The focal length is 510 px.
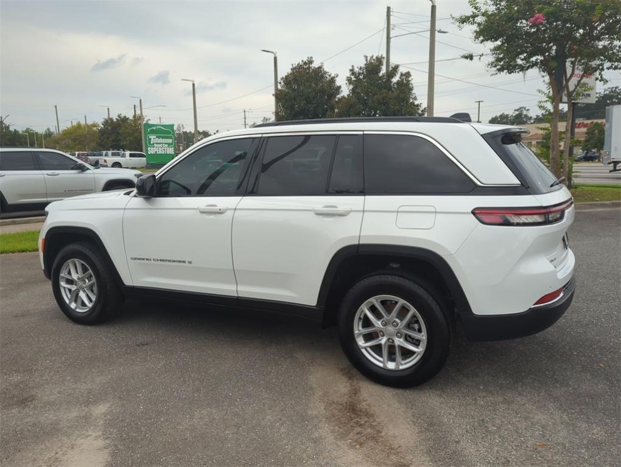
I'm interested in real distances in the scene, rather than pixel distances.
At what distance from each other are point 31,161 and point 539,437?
12.1m

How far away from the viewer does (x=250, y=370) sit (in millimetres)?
3861

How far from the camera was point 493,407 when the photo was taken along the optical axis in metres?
3.26

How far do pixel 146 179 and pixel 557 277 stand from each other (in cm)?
329

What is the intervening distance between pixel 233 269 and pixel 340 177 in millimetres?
1138

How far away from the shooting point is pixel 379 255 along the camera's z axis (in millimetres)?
3525

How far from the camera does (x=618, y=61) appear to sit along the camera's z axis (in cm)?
1247

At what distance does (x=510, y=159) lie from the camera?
130 inches

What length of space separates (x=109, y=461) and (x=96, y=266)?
7.55 feet

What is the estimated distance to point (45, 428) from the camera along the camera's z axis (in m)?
3.14

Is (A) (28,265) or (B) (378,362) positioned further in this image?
(A) (28,265)

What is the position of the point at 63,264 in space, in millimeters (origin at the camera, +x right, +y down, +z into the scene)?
(-2385, 302, 4879)

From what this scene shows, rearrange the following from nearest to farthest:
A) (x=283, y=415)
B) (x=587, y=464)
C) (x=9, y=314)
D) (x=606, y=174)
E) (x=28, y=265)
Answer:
1. (x=587, y=464)
2. (x=283, y=415)
3. (x=9, y=314)
4. (x=28, y=265)
5. (x=606, y=174)

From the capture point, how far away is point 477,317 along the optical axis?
3.27 metres

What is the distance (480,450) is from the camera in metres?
2.81

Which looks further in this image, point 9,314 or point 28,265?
point 28,265

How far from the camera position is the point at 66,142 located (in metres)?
68.8

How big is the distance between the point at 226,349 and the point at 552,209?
8.92 ft

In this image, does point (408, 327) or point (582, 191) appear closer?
point (408, 327)

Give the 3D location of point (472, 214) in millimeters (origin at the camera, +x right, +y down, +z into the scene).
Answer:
(1025, -118, 3211)

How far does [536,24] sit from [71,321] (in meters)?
11.6

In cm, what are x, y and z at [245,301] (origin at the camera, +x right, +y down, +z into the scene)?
(-52, 55, 407)

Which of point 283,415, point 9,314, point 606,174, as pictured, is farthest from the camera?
point 606,174
